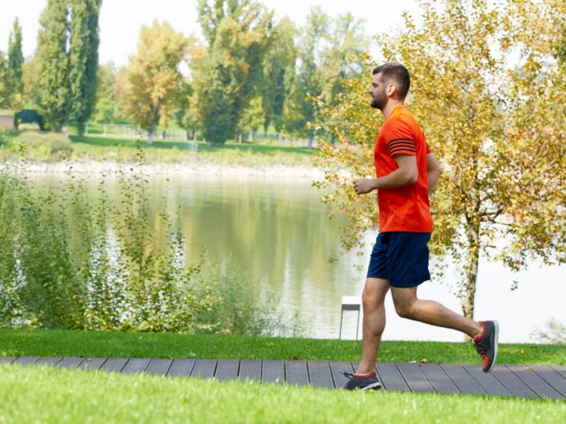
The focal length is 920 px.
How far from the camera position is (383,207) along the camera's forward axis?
5638mm

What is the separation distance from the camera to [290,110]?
75.6 m

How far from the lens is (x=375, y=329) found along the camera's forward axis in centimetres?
574

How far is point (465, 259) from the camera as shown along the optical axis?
17382 mm

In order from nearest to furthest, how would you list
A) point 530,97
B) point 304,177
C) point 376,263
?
1. point 376,263
2. point 530,97
3. point 304,177

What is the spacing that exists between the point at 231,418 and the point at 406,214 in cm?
197

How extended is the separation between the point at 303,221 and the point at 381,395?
107ft

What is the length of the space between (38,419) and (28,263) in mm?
9436

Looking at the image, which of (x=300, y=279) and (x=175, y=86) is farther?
(x=175, y=86)

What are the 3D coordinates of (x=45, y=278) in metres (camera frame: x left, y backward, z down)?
(3.28, -12.72, 0.92)

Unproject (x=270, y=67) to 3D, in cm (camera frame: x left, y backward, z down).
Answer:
(103, -7812, -1230)

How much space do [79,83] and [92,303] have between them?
49.7m

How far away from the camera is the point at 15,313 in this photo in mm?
13187

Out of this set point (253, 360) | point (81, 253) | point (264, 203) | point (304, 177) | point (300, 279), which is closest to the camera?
point (253, 360)

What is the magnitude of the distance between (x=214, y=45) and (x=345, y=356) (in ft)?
212

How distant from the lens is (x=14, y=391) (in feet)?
14.1

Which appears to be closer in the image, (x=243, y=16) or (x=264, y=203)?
(x=264, y=203)

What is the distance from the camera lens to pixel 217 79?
230 feet

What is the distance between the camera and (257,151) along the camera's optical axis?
232 feet

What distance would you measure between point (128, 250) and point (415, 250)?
7893 millimetres

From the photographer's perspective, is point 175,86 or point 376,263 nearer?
point 376,263

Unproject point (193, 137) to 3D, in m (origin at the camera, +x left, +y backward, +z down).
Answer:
(7.47, -76.92, -6.23)

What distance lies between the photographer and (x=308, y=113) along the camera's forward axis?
76.4 meters
